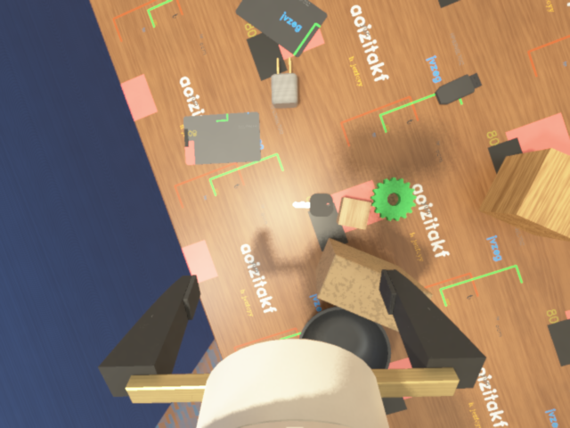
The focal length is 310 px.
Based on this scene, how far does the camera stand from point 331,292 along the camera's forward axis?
9.89 inches

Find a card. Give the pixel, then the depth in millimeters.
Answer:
(222, 138), 349 millimeters

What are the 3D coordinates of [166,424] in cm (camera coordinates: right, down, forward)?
(-47.8, 84.7, 125.8)

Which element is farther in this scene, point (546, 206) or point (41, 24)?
point (41, 24)

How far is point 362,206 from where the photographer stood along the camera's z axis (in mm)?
314

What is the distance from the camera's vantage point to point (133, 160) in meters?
1.03

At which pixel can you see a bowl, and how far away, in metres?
(351, 335), 0.347 metres

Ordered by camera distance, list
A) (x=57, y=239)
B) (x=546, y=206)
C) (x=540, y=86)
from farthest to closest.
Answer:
(x=57, y=239) → (x=540, y=86) → (x=546, y=206)

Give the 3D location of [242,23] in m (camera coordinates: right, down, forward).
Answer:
(-0.046, -0.206, 0.340)

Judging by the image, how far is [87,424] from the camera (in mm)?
560

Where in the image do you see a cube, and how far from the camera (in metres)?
(354, 213), 0.315 metres

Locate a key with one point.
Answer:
(318,204)

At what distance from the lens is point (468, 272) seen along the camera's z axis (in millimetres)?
336

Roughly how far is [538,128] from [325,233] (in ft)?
0.80

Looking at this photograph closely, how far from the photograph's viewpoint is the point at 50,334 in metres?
0.55

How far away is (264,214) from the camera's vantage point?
1.151 ft

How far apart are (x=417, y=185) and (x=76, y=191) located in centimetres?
74.3

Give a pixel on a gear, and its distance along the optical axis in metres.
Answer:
[402,202], 0.327 metres

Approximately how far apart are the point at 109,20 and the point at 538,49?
18.05 inches

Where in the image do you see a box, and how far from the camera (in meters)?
(355, 282), 0.249 meters

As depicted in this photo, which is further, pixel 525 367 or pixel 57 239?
pixel 57 239

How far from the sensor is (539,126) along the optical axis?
0.32m

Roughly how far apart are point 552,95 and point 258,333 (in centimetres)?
39.9
